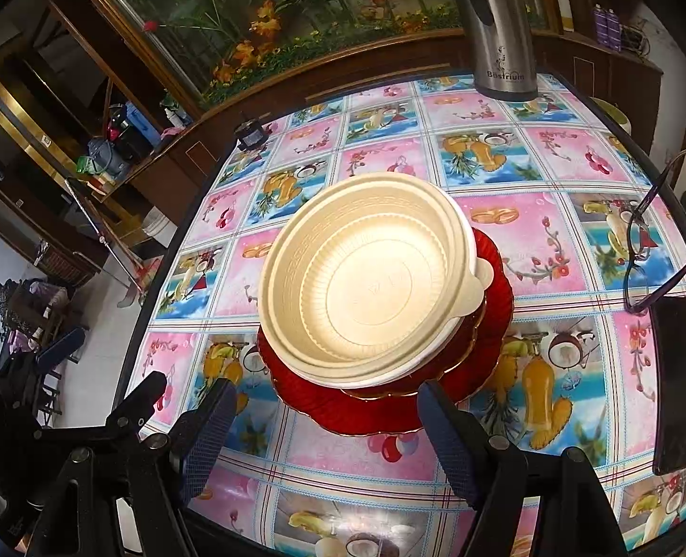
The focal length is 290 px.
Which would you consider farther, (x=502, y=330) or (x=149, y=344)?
(x=149, y=344)

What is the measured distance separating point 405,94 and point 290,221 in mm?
456

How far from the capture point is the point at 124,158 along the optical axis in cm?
131.0

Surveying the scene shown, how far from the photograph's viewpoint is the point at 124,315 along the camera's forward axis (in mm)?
1924

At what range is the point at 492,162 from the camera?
31.8 cm

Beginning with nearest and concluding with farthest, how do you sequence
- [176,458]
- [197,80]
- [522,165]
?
[176,458] → [522,165] → [197,80]

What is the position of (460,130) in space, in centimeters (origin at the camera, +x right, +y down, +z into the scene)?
(17.8, -22.6, 37.5)

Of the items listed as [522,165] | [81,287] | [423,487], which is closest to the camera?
[423,487]

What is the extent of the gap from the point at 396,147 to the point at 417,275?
282mm

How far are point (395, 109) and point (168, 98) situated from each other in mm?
1367

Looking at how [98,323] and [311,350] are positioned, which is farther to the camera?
[98,323]

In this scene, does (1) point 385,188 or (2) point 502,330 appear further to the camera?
(1) point 385,188

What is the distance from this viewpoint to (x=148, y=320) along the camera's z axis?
0.405 metres

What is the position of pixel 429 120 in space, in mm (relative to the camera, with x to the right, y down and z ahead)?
(143, -260, 414)

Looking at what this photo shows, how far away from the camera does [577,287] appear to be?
0.203m

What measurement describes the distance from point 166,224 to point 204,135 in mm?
750

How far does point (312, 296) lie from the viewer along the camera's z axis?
0.737 ft

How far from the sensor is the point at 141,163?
1326mm

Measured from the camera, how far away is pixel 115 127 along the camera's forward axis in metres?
1.278

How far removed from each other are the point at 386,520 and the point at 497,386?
0.133 metres

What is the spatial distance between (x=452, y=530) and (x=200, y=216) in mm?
600

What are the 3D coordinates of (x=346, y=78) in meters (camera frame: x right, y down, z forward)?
(0.029, -0.897, 1.078)

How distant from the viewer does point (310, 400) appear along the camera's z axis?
19.6 centimetres
